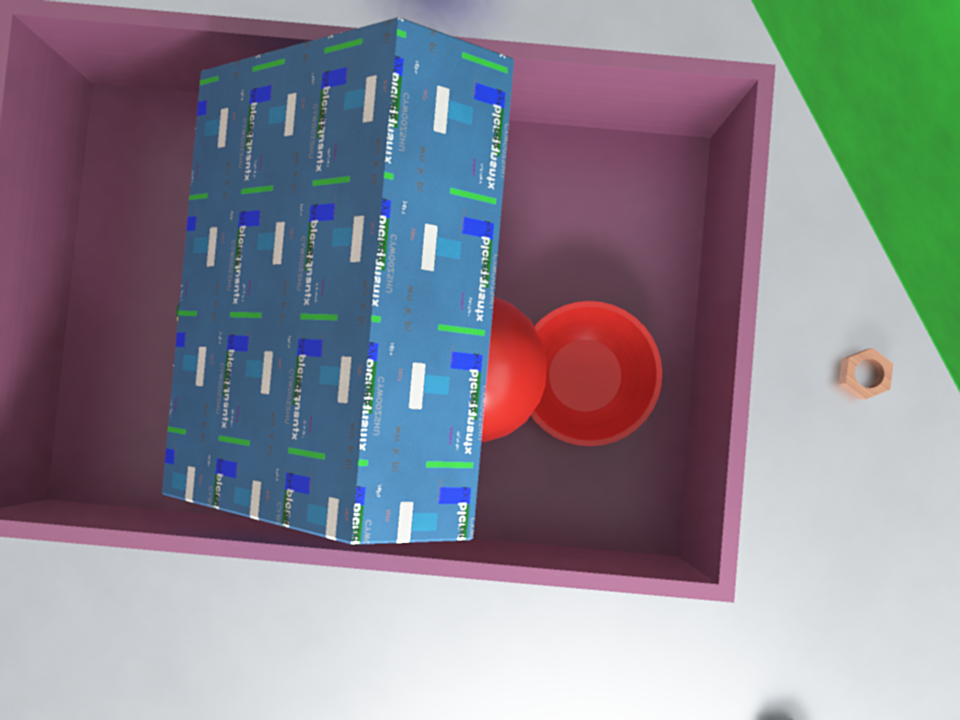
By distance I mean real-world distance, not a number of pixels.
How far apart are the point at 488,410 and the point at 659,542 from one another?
0.510 ft

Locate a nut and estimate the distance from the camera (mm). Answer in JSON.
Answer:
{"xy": [881, 374], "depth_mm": 669}

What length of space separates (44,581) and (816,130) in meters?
0.52

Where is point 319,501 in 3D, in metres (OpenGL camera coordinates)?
(-0.064, -0.057, -0.466)

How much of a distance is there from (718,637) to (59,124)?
469 millimetres

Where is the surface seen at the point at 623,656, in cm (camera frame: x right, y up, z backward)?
(8.2, -17.0, -66.9)

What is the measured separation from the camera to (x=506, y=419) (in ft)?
1.93

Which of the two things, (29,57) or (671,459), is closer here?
(29,57)

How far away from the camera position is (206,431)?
533 mm

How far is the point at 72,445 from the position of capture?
0.67 metres

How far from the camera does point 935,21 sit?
3.155 feet

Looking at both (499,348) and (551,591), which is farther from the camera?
(551,591)

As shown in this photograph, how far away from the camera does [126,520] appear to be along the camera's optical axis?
59.9cm

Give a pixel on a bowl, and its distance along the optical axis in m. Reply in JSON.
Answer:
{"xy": [596, 374], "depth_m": 0.671}

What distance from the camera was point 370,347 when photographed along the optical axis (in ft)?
1.48

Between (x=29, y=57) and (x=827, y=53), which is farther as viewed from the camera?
(x=827, y=53)

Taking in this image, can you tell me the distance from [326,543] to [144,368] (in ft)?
0.58

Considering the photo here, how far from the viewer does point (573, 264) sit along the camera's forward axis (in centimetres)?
67.8

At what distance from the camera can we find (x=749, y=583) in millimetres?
671
